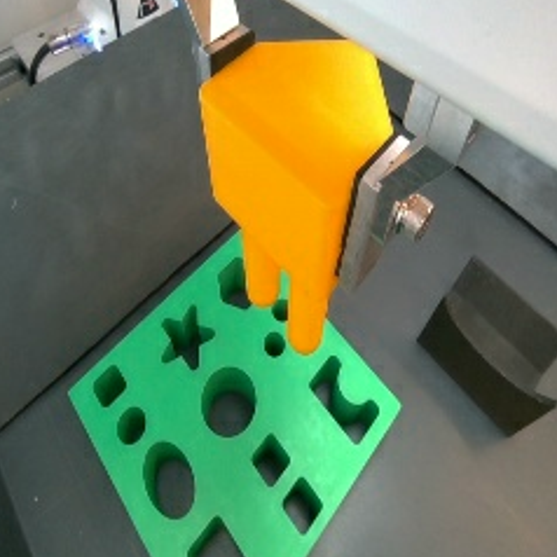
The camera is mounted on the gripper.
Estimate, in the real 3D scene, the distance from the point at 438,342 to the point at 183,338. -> 287 mm
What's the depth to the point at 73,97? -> 375 mm
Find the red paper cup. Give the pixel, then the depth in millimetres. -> Red paper cup not visible
